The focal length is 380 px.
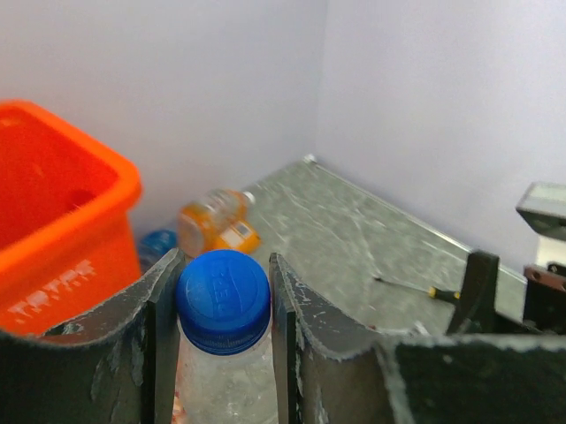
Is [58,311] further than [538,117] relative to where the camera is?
No

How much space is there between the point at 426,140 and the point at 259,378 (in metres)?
0.586

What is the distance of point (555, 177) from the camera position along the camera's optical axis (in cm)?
70.0

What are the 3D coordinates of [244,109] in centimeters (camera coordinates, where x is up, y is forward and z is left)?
(22.2, 82.7, 8.5)

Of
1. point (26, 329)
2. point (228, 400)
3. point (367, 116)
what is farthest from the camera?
point (367, 116)

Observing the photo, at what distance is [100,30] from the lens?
53.7 centimetres

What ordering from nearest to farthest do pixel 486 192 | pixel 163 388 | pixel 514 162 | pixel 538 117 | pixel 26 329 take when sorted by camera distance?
pixel 163 388 → pixel 26 329 → pixel 538 117 → pixel 514 162 → pixel 486 192

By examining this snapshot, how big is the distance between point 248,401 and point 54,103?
0.531 meters

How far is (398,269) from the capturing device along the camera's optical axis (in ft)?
2.552

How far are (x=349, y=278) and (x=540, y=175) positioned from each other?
380mm

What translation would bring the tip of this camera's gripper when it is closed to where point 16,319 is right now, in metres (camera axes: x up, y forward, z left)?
(-0.075, 0.159, 0.210)

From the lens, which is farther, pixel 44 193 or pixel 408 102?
pixel 408 102

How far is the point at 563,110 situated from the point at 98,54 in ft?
2.407

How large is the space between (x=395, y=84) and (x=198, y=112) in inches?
16.45

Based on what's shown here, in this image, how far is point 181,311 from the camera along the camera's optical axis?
11.2cm

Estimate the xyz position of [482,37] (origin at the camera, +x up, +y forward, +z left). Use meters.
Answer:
(0.296, 0.679, -0.336)

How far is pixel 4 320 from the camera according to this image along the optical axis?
0.297 meters

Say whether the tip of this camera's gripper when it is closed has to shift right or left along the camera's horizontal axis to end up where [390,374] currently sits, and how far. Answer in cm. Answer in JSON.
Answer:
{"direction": "right", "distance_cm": 3.1}

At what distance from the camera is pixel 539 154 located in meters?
0.700

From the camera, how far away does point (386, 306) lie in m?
0.707

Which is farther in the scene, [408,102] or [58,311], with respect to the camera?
[408,102]

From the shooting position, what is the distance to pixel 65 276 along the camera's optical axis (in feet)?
1.081

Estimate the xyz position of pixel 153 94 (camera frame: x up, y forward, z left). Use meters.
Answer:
(0.207, 0.649, 0.227)

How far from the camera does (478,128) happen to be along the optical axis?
752mm

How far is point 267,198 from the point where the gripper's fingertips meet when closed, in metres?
0.787

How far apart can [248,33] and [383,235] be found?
19.71 inches

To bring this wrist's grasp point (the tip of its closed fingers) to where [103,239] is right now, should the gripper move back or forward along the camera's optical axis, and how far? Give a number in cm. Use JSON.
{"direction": "forward", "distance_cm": 20.0}
